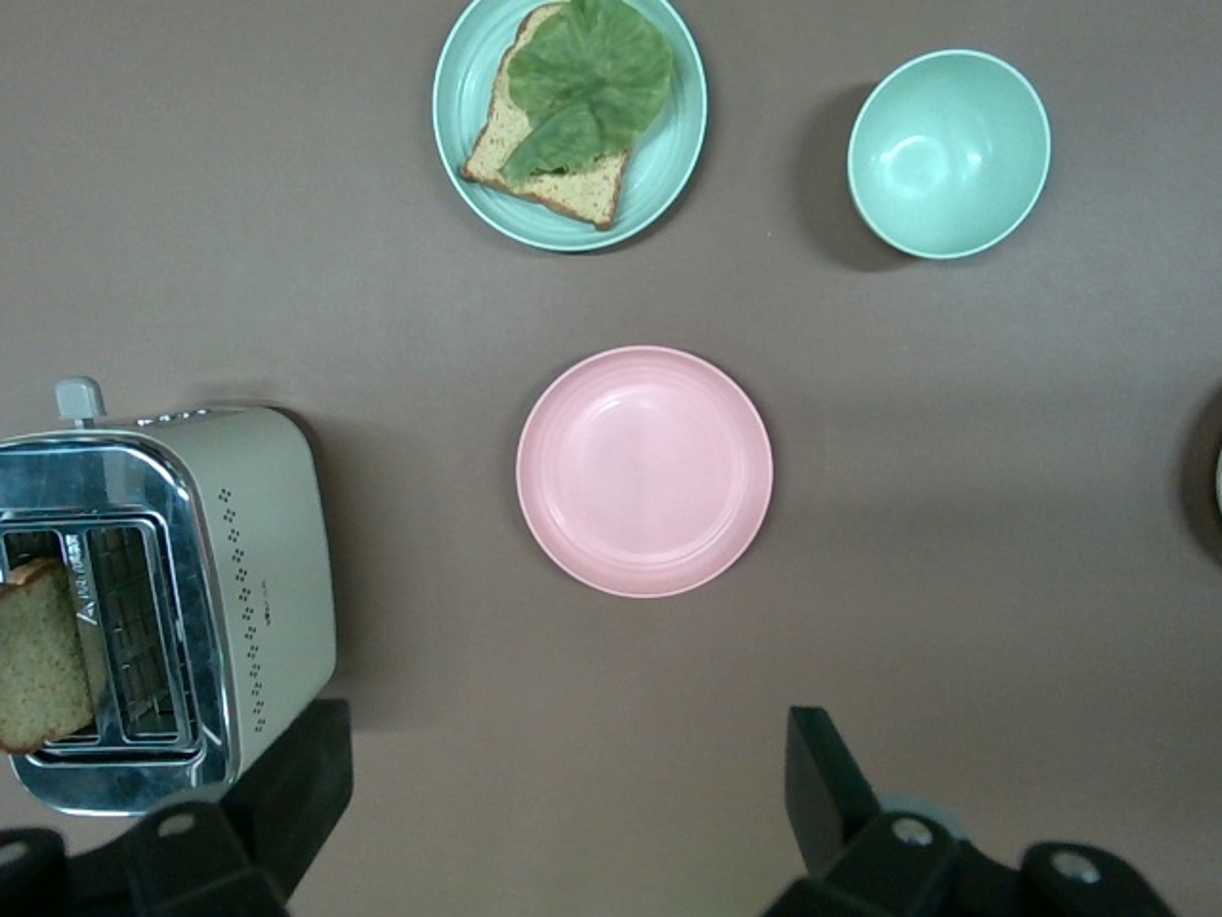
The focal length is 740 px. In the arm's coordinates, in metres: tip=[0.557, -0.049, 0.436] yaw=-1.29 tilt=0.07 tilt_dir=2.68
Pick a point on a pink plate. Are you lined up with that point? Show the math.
Pink plate: pixel (644, 472)
Spot straight below the gripper: (628, 469)
Offset right in the image ≈ 0.013 m
Offset up in the image ≈ -0.003 m
Image right, in the arm's axes = (cos(yaw), sin(yaw)) = (cos(-1.29), sin(-1.29)) = (0.277, -0.961)
Image up, in the arm's axes = (-sin(yaw), cos(yaw)) = (0.961, 0.277)
Move = offset right · image right + offset up · image up = 0.013 · (0.277, -0.961) + (-0.003) · (0.961, 0.277) = (0.001, -0.013) m
Target = tip + move = (0.557, -0.049) + (0.001, -0.013) = (0.558, -0.062) m
Distance to move = √(0.001² + (-0.013)²) = 0.013 m
Lined up (within 0.02 m)? 0.013 < 0.02, so yes
